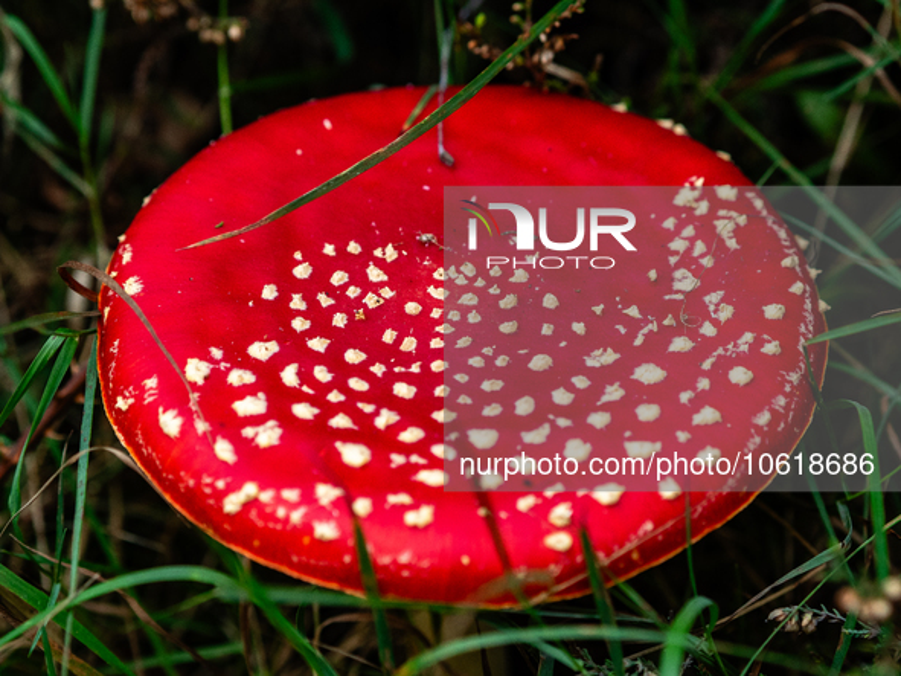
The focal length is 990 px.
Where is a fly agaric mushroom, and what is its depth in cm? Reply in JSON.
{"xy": [380, 344], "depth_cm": 20.8}
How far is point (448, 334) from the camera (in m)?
0.210
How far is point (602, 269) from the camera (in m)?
0.224
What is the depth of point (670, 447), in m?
0.189
